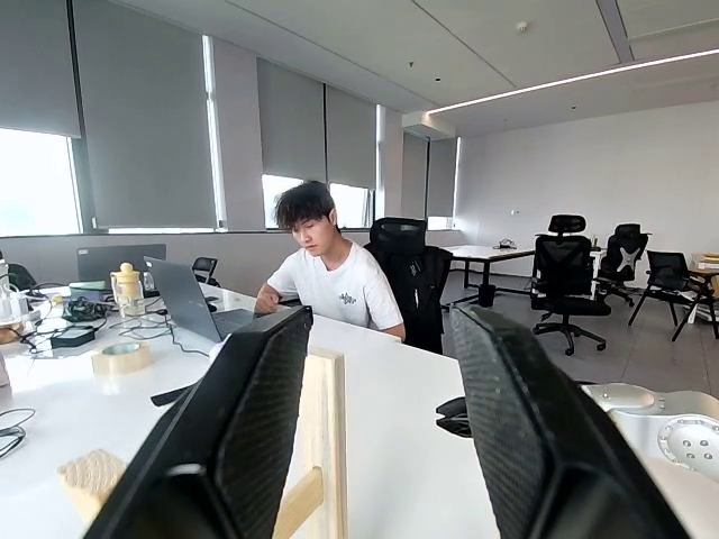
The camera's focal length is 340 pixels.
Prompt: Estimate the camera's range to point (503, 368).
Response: 6.4cm

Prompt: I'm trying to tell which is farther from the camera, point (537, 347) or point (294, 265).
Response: point (294, 265)

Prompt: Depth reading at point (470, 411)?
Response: 8.6cm

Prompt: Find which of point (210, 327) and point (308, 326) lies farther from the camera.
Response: point (210, 327)

